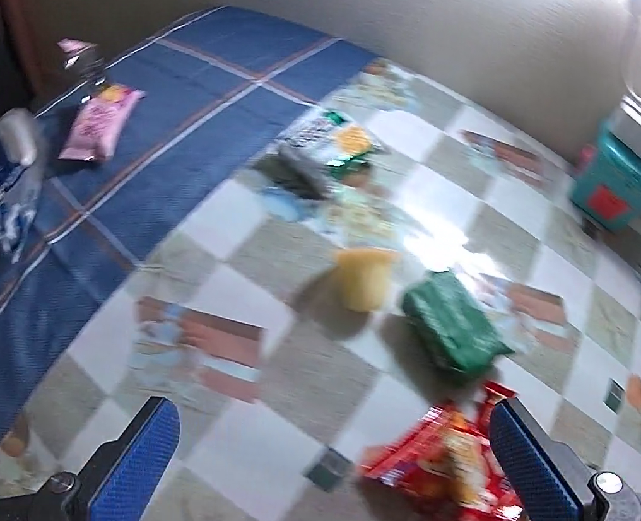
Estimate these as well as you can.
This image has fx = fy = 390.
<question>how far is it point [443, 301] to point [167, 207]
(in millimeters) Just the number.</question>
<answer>218</answer>
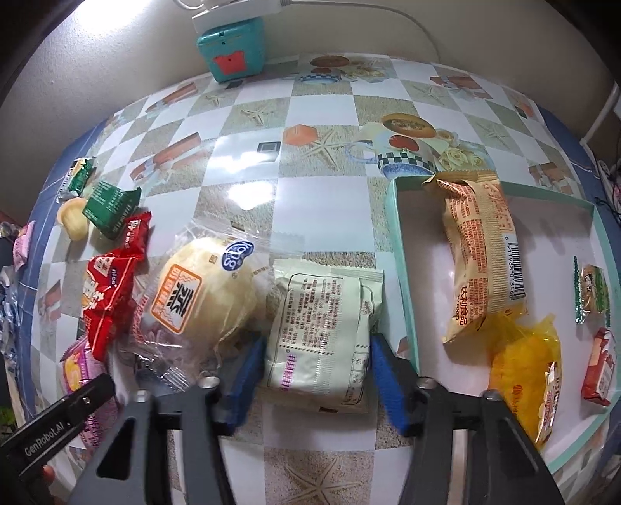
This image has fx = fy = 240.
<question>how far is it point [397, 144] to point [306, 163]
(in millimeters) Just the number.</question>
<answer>81</answer>
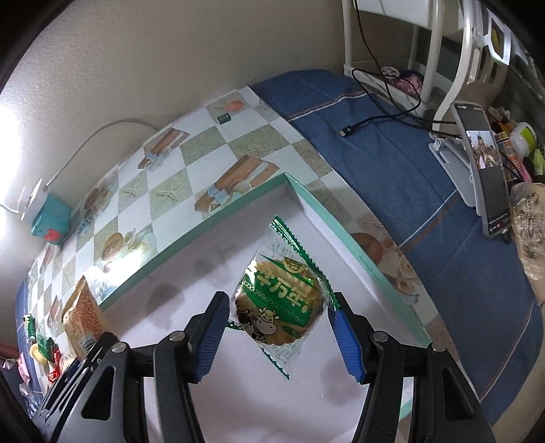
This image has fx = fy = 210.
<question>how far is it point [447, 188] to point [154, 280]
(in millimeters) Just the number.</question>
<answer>354</answer>
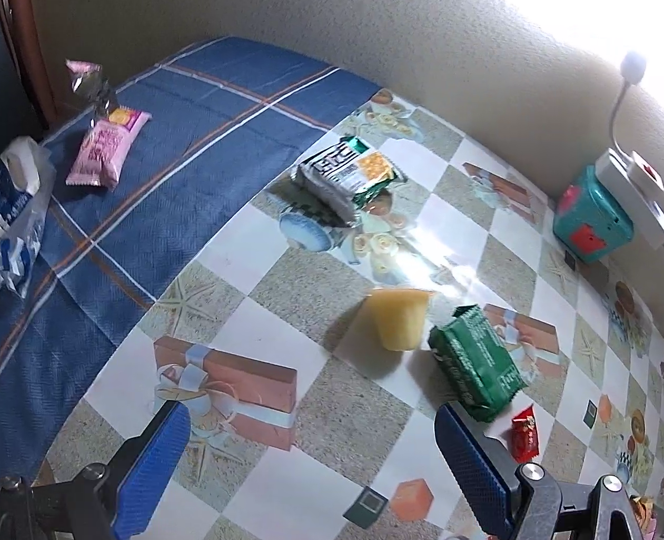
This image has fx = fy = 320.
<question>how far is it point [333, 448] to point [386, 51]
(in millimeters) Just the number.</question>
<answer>426</answer>
